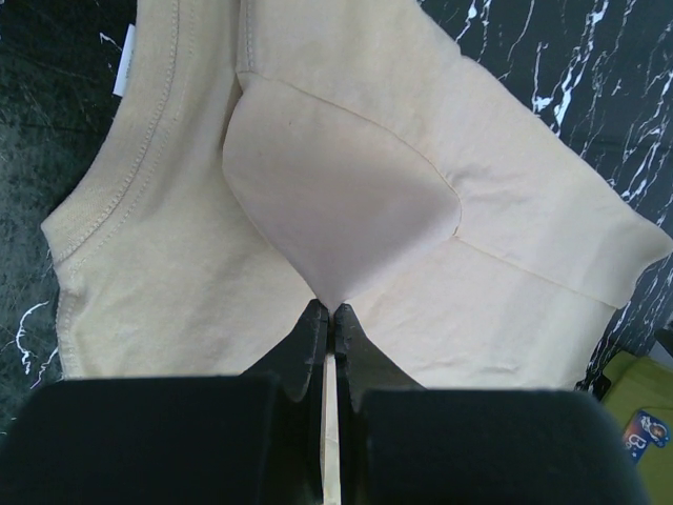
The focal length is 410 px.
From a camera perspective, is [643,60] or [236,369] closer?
[236,369]

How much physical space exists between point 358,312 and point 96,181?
0.191m

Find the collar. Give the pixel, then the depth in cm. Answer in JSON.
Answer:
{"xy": [116, 200], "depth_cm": 19.1}

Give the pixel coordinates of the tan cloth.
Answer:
(337, 210)

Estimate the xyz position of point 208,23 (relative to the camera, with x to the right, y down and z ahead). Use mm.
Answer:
(-61, -110, 191)

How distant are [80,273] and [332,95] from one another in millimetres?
160

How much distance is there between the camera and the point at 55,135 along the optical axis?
176 mm

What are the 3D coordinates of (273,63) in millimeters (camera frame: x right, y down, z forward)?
(-33, -99, 210)

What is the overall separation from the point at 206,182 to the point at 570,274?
0.420 m

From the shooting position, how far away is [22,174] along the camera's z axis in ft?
0.574

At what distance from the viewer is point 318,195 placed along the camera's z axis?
0.235m

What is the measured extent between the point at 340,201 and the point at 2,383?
19.7 centimetres

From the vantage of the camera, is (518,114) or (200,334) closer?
(200,334)

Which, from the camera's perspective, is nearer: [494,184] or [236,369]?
[236,369]

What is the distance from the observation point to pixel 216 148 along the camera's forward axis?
0.212 metres

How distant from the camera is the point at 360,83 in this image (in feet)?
0.785

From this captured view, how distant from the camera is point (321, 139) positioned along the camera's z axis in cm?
23.2

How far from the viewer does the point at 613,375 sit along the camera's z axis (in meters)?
0.625

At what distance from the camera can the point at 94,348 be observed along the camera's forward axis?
0.209m
